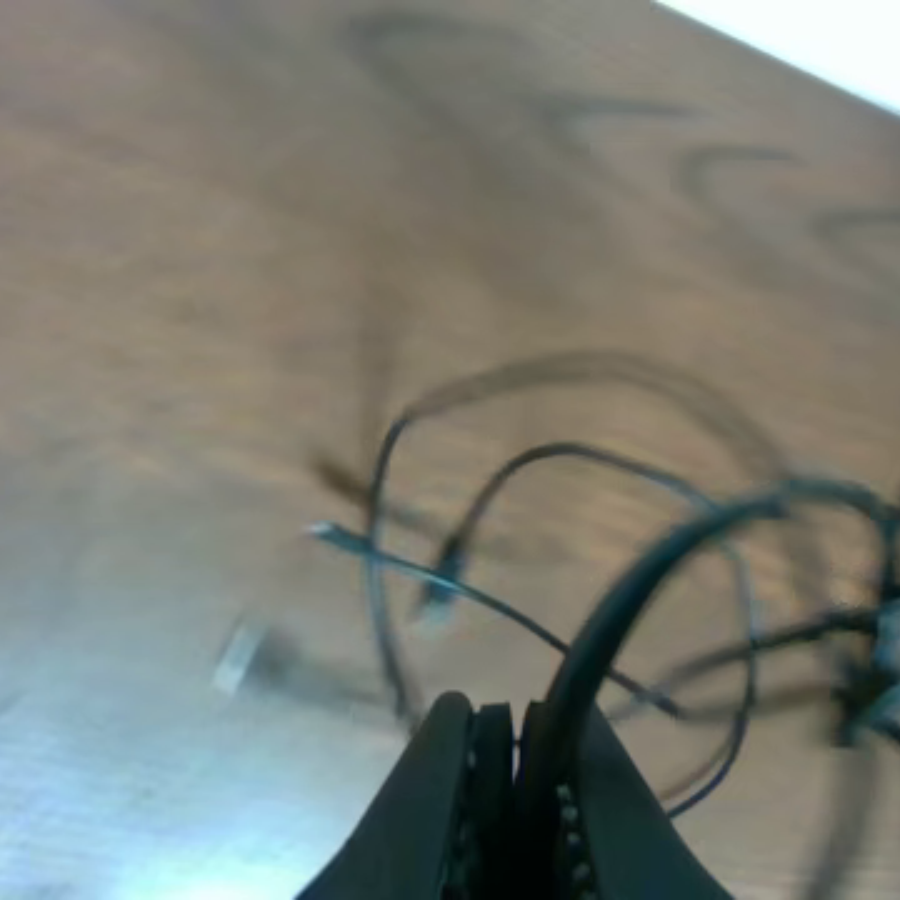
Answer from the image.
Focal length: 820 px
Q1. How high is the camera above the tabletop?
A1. 41 centimetres.

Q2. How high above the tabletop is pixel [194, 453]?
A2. 0 centimetres.

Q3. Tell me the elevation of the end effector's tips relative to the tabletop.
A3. 32 centimetres.

